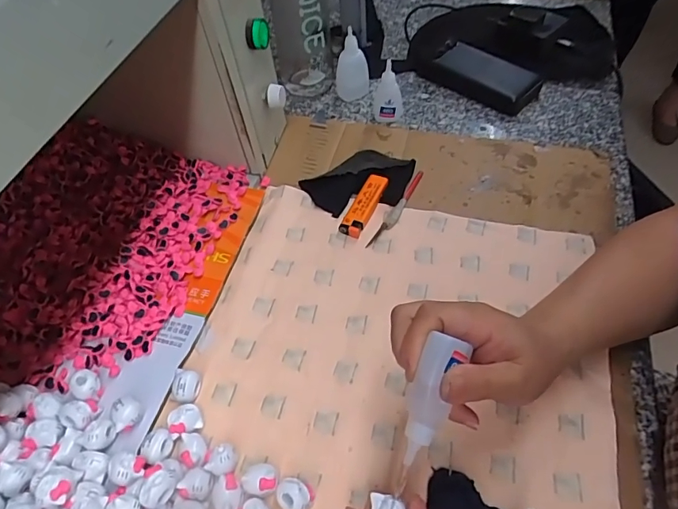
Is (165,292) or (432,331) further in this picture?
(165,292)

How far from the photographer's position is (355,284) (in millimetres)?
438

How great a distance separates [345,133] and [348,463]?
376 millimetres

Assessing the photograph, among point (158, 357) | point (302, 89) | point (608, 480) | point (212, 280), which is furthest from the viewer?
point (302, 89)

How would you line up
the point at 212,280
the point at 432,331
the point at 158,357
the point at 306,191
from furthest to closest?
the point at 306,191
the point at 212,280
the point at 158,357
the point at 432,331

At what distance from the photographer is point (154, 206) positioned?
1.565 feet

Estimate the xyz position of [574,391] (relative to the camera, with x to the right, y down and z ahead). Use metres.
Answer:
(0.183, 0.106, 0.360)

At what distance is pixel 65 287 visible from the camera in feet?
1.41

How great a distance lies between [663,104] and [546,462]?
1.41 m

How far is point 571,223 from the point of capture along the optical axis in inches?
18.14

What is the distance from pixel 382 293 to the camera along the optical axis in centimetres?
43.2

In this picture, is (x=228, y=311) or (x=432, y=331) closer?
(x=432, y=331)

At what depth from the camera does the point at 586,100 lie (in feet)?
1.88

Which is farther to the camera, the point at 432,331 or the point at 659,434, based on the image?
the point at 659,434

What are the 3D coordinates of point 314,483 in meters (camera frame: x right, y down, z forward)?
(-0.018, 0.166, 0.338)

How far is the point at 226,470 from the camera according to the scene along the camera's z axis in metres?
0.33

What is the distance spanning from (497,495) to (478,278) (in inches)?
7.21

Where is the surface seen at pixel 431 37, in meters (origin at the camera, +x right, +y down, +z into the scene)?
(0.131, -0.307, 0.657)

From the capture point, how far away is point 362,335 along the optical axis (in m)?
0.41

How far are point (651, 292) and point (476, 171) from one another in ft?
0.72

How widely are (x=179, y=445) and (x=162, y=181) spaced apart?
0.918 feet

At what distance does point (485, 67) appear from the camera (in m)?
0.59

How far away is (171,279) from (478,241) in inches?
11.65
